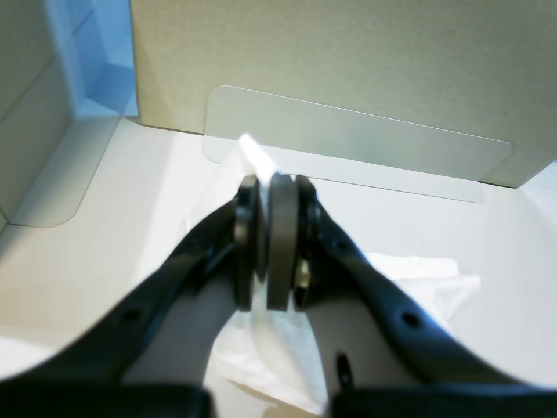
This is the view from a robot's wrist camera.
Seen from the camera, which is farther off, the spot at [292, 224] or the spot at [152, 305]?
The spot at [292, 224].
Determine whether the spot at [301, 297] is positioned at a distance of less than 7.5 inches from the camera. Answer yes or no.
Yes.
Compute the depth of the spot at [507, 125] in camera coordinates. [inches]
20.4 inches.
Distance of the spot at [245, 206] from camera < 2.1 inches? Answer yes or no.
No.
What's the depth of the spot at [54, 223] in this frame in inches?
15.1 inches.
What's the range from the camera to the spot at [277, 64] in inches?
17.4 inches.
Estimate how far the spot at [277, 64] lies from the spot at [245, 206] in the physical scene. [inches]
15.8 inches.
how far is the spot at [507, 125] from the spot at [292, 224] in real life
[inches]
22.9 inches.
